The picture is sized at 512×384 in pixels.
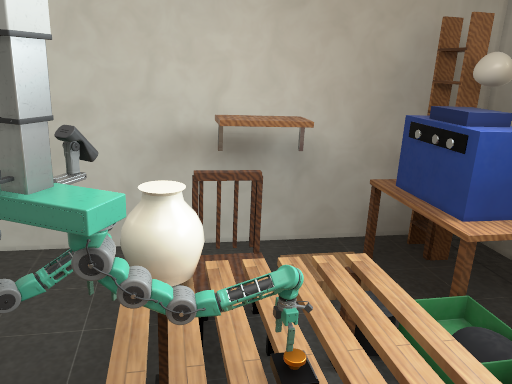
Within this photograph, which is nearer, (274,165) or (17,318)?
(17,318)

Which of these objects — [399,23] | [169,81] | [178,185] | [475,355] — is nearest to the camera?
[178,185]

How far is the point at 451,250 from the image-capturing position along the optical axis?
4.489 metres

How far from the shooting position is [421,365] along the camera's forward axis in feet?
5.270

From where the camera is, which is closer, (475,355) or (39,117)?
(39,117)

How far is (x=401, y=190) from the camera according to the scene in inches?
141.92

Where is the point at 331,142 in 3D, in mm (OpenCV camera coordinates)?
(776, -509, 4358)

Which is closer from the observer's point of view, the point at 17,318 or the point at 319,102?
the point at 17,318

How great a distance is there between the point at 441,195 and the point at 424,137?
48.8cm

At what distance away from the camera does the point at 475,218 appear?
2.914m

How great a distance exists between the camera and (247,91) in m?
4.034

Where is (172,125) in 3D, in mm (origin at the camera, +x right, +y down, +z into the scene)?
(-785, -625, 3983)

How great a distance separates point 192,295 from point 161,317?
95.3 cm

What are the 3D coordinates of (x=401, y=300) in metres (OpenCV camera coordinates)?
(0.707, 0.527, 2.058)

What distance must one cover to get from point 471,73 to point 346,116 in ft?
3.834

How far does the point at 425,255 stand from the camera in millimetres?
4239

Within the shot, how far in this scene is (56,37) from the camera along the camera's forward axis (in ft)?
11.741

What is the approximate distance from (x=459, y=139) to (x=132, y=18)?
9.224 ft

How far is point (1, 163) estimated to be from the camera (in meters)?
1.263

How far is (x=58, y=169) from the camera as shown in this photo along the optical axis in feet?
12.758

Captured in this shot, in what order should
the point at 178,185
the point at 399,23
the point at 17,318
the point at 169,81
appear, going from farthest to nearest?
the point at 399,23 → the point at 169,81 → the point at 17,318 → the point at 178,185

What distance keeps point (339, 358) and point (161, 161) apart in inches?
113.41

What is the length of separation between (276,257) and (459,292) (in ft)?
5.767
